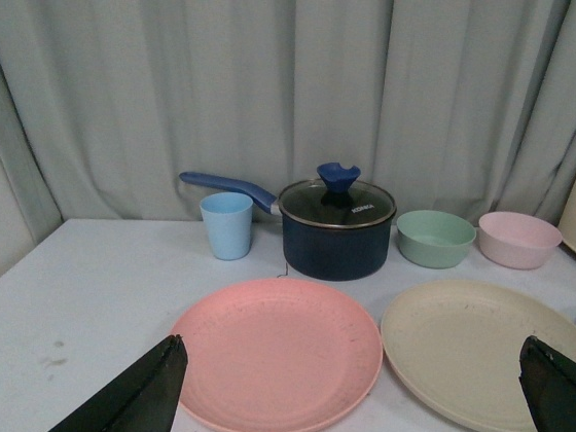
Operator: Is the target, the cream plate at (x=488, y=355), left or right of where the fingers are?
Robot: Right.
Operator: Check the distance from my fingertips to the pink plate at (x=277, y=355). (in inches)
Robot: 14.2 in.
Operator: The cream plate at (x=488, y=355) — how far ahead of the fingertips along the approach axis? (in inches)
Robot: 10.0 in.
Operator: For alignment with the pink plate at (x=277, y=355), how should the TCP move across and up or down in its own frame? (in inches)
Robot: Left by 1.6 in, down by 9.9 in.
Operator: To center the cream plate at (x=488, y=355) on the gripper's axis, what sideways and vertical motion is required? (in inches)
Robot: Right by 7.5 in, down by 9.9 in.
